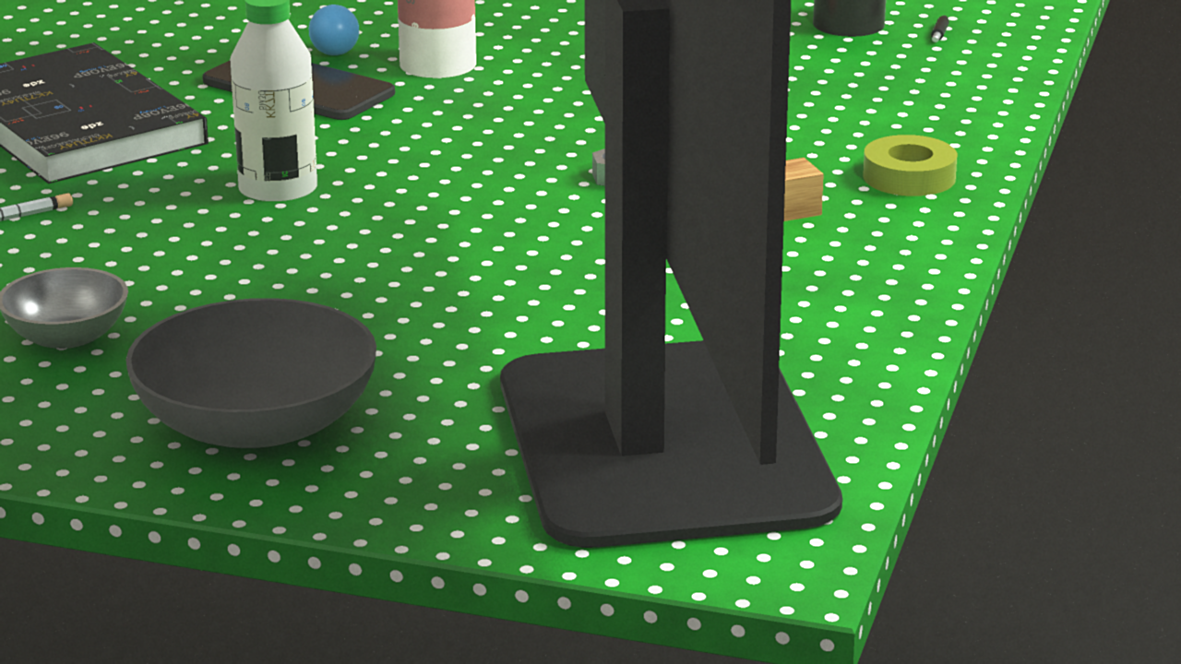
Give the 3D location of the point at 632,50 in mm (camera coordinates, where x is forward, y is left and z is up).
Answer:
(1457, -22, 150)

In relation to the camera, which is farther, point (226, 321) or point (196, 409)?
point (226, 321)

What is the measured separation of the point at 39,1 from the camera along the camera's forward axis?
7.477 feet

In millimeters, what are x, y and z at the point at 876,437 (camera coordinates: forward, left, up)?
(1607, -169, -62)

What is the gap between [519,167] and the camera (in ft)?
6.45

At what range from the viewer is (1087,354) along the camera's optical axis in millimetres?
3752

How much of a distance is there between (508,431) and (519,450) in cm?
2.9

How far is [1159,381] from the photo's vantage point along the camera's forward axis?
3.68 meters

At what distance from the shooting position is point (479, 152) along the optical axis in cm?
199.0

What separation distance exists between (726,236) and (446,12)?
0.79 metres

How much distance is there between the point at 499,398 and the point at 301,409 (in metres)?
0.15

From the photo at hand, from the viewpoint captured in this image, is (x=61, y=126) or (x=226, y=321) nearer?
(x=226, y=321)

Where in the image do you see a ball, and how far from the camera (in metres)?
(333,29), 2.141 metres

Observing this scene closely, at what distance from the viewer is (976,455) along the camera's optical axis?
350.1 centimetres

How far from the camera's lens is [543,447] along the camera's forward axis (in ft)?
5.17

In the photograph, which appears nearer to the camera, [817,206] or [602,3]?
[602,3]

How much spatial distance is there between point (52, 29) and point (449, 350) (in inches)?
26.46

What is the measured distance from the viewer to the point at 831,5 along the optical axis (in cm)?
219.5
